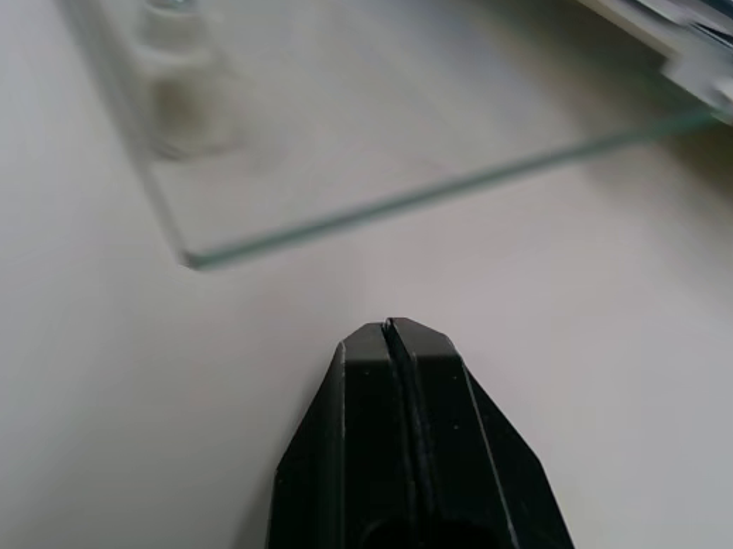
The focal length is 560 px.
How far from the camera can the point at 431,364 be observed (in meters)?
0.07

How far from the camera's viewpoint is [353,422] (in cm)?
6.4

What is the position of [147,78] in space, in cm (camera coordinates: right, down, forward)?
(-4.5, -4.1, 11.6)

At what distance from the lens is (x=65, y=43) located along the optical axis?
15.1cm

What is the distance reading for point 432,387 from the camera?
70mm

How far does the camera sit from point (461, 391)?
0.07 m

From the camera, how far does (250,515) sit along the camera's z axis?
0.08m

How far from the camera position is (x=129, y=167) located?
0.405ft

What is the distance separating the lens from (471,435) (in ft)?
0.21

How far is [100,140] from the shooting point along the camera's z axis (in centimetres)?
12.9
